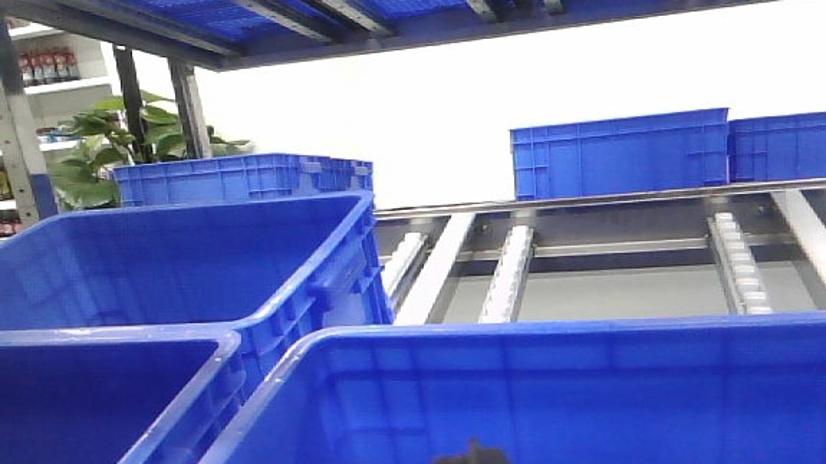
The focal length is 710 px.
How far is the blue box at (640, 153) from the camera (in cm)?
139.3
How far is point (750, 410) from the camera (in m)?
0.460
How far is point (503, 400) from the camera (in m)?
0.490
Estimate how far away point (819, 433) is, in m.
0.459
